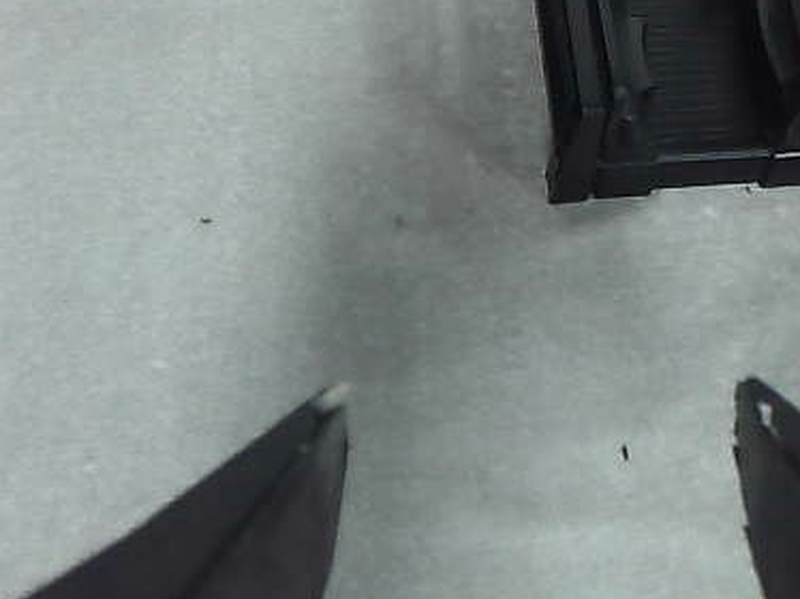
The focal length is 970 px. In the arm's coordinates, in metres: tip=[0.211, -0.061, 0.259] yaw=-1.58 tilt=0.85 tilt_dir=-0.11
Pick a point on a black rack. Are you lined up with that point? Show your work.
Black rack: at (764, 56)
Spot straight below the gripper: (467, 590)
Gap right in the image ≈ 0.115 m
Gap up in the image ≈ 0.202 m
Image right, in the arm's axes = (cos(yaw), sin(yaw)) = (cos(-1.58), sin(-1.58)) = (-0.009, -1.000)
Image up, in the arm's axes = (-sin(yaw), cos(yaw)) = (1.000, -0.009)
Move = gap right · image right + gap up · image up = 0.115 · (-0.009, -1.000) + 0.202 · (1.000, -0.009) = (0.201, -0.117) m
Target = tip + move = (0.211, -0.061) + (0.201, -0.117) = (0.412, -0.178) m
Length of the move = √(0.201² + (-0.117)²) = 0.233 m
Lined up (within 0.02 m)? 0.233 ≥ 0.02, so no
